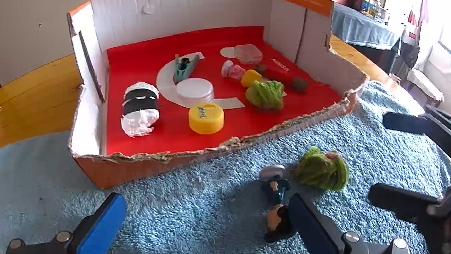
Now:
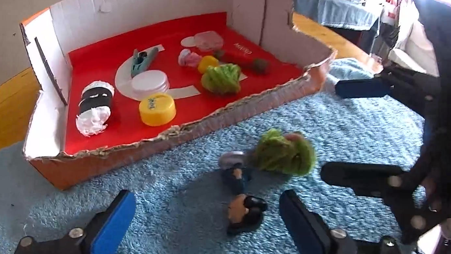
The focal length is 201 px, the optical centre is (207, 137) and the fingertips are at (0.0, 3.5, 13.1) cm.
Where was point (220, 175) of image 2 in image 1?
[260, 185]
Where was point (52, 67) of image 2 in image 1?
[93, 63]
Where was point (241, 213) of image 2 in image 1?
[276, 222]
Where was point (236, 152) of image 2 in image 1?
[278, 165]
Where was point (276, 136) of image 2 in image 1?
[317, 153]
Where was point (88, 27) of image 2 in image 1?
[130, 26]
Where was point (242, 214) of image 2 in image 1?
[277, 223]
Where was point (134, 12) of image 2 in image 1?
[175, 17]
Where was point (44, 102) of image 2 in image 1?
[86, 97]
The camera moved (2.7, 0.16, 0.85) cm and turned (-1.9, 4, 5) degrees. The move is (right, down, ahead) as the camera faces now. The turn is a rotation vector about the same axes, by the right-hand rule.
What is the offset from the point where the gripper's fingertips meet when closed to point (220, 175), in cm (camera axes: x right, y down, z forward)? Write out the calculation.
Match in image 1: (260, 185)
Lens distortion: too large to triangulate
Depth ≈ 13.9 cm
Right of the camera = (x - centre x) * depth / focal length = (220 - 207) * 13.9 / 201 = 0.9 cm
Down from the camera = (y - centre y) * depth / focal length = (175 - 137) * 13.9 / 201 = 2.6 cm
Offset = (right, down, depth) - fingertips = (0.9, 2.6, 13.9) - (0.0, 3.5, 13.1) = (0.9, -0.9, 0.8) cm
If I closed now, would that point be between the fingertips? maybe
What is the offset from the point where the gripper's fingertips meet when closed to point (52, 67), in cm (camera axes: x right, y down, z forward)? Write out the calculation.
Match in image 1: (93, 63)
Lens distortion: too large to triangulate
Depth ≈ 16.5 cm
Right of the camera ≈ -17.2 cm
Down from the camera ≈ -7.8 cm
Offset = (right, down, depth) - fingertips = (-17.2, -7.8, 16.5) - (0.0, 3.5, 13.1) = (-17.2, -11.3, 3.4) cm
If I closed now, would that point be between the fingertips? no
